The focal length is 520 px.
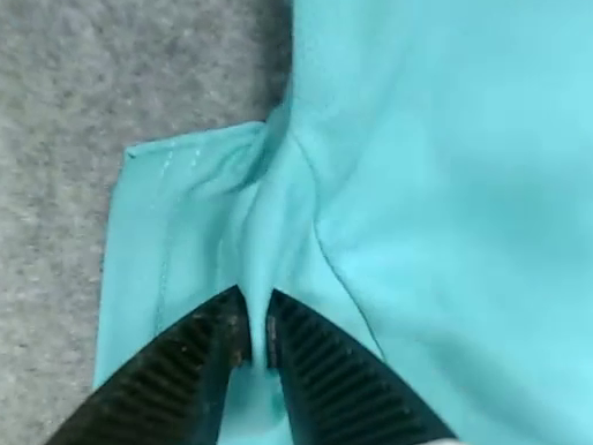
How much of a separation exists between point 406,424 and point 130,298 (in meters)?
0.079

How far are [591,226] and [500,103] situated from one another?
0.131 ft

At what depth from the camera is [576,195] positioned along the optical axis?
0.125m

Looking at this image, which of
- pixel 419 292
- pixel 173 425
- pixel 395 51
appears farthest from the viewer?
pixel 419 292

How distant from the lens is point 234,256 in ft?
0.411

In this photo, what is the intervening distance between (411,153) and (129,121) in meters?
0.065

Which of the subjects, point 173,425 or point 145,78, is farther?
point 145,78

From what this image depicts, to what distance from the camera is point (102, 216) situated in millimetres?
130

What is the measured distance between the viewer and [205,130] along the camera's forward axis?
0.402ft

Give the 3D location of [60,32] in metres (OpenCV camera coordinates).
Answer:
(-0.050, -0.040, 0.112)

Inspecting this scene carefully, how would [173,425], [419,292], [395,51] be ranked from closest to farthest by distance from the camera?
[173,425] < [395,51] < [419,292]

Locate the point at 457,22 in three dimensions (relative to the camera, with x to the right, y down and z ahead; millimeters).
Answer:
(33, -42, 110)

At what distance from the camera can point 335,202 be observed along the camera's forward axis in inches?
4.88

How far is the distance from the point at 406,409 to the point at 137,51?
0.298 feet

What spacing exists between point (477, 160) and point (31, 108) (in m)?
0.102

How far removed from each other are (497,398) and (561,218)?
5.4 cm

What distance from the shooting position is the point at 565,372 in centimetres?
14.2

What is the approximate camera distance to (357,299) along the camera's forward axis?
0.134m

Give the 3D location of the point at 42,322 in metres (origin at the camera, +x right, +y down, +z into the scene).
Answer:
(-0.069, 0.027, 0.141)

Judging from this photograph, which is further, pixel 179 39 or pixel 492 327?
pixel 492 327

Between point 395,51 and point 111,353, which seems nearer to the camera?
point 395,51

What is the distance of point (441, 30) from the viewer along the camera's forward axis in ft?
0.364

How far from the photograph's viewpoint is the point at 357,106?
114mm
